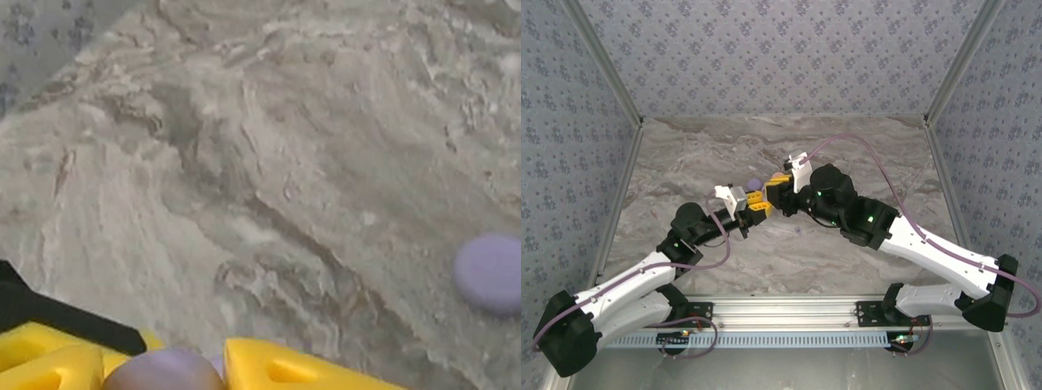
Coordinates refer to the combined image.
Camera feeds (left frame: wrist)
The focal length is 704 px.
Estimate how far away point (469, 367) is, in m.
0.39
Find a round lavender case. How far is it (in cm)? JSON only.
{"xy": [500, 272], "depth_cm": 40.5}
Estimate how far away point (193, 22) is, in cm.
69.7
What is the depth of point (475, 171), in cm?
47.7
